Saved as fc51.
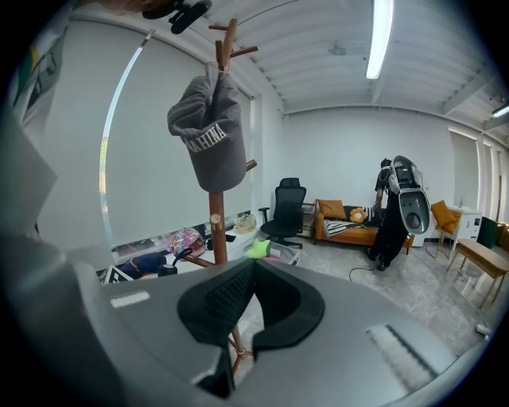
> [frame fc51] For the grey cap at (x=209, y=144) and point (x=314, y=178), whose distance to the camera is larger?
The more distant is point (x=314, y=178).
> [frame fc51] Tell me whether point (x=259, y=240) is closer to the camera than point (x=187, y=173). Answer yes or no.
No.
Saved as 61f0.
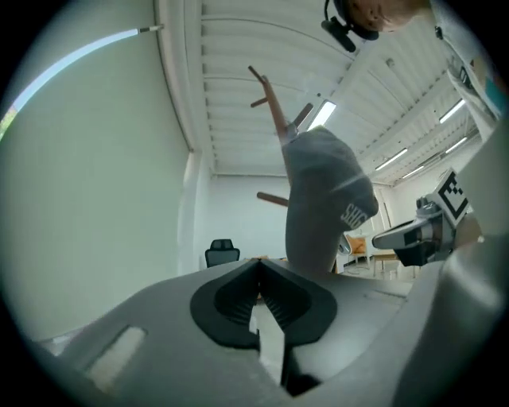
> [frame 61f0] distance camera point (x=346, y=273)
That's 216 cm.
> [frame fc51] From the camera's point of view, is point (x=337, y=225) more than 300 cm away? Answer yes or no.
No.
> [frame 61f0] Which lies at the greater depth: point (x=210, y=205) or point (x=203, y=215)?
I think point (x=210, y=205).
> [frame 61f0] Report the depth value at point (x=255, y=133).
202 cm.
